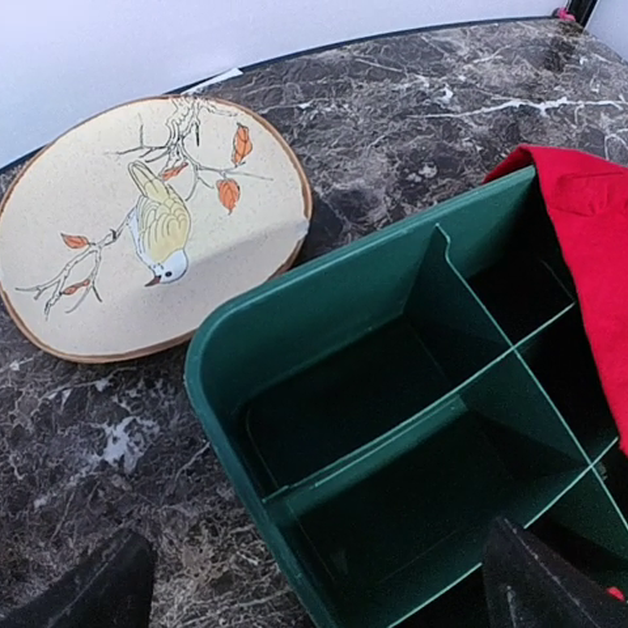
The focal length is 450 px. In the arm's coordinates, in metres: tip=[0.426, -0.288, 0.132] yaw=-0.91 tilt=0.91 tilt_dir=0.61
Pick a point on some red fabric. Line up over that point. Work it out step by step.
Red fabric: at (614, 228)
Where the gripper would land: (299, 544)
Error right in the picture ≈ 0.152 m
Error up in the picture ≈ 0.125 m
Picture right, in the arm's axes = (cos(yaw), sin(yaw)) = (cos(-0.91), sin(-0.91)) = (0.614, -0.790)
Picture up, in the arm's axes = (-sin(yaw), cos(yaw)) = (0.790, 0.614)
Move = error right × picture right + error up × picture up = 0.152 × (0.614, -0.790) + 0.125 × (0.790, 0.614) = (0.192, -0.043) m
Goal = tip + move = (0.426, -0.288) + (0.192, -0.043) = (0.618, -0.331) m
Distance to move = √(0.192² + (-0.043)²) = 0.197 m
Lined up before the move (within 0.02 m)? 0.197 ≥ 0.02, so no
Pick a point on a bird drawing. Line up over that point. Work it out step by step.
Bird drawing: at (160, 219)
Where the gripper would land: (299, 544)
Error right in the picture ≈ -0.084 m
Error up in the picture ≈ 0.177 m
Picture right, in the arm's axes = (cos(yaw), sin(yaw)) = (cos(-0.91), sin(-0.91)) = (0.614, -0.790)
Picture up, in the arm's axes = (-sin(yaw), cos(yaw)) = (0.790, 0.614)
Move = error right × picture right + error up × picture up = -0.084 × (0.614, -0.790) + 0.177 × (0.790, 0.614) = (0.088, 0.175) m
Goal = tip + move = (0.426, -0.288) + (0.088, 0.175) = (0.514, -0.113) m
Distance to move = √(0.088² + 0.175²) = 0.196 m
Lined up before the move (within 0.02 m)? 0.196 ≥ 0.02, so no
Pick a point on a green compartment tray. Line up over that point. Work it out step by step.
Green compartment tray: at (395, 395)
Where the gripper would land: (299, 544)
Error right in the picture ≈ 0.050 m
Error up in the picture ≈ 0.073 m
Picture right, in the arm's axes = (cos(yaw), sin(yaw)) = (cos(-0.91), sin(-0.91)) = (0.614, -0.790)
Picture up, in the arm's axes = (-sin(yaw), cos(yaw)) = (0.790, 0.614)
Move = error right × picture right + error up × picture up = 0.050 × (0.614, -0.790) + 0.073 × (0.790, 0.614) = (0.088, 0.005) m
Goal = tip + move = (0.426, -0.288) + (0.088, 0.005) = (0.514, -0.283) m
Distance to move = √(0.088² + 0.005²) = 0.088 m
Lined up before the move (within 0.02 m)? 0.088 ≥ 0.02, so no
